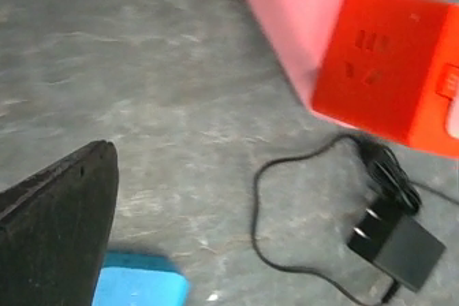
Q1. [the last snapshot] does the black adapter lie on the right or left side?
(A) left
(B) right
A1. (B)

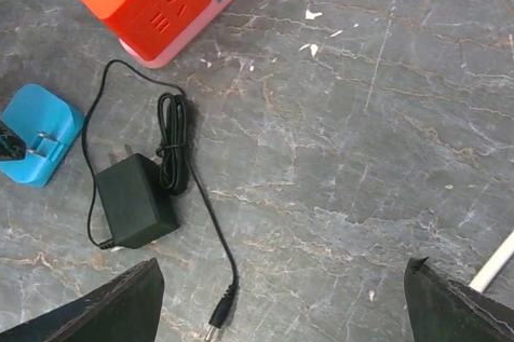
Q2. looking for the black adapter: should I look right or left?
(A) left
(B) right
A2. (A)

